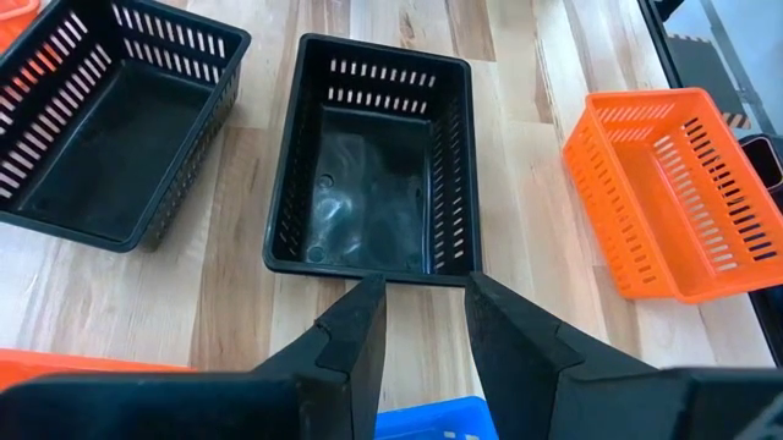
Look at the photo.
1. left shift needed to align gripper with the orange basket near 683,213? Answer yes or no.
no
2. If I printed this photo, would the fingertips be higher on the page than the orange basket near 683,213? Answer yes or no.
No.
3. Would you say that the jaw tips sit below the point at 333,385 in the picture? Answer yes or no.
No.
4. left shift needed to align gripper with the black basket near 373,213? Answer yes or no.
yes
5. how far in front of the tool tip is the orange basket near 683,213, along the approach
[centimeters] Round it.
In the gripper's forward direction, the gap from the tips to the orange basket near 683,213 measures 21 cm.
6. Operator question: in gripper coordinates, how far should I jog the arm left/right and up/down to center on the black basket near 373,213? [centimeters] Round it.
Aligning the claw with the black basket near 373,213 in the gripper frame takes 3 cm to the left and 3 cm down.
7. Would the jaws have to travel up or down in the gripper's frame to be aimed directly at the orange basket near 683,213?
For pointing at the orange basket near 683,213, the required vertical shift in the gripper's own frame is down.
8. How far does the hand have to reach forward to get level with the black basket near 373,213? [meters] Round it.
In the gripper's forward direction, the gap from the tips to the black basket near 373,213 measures 0.16 m.
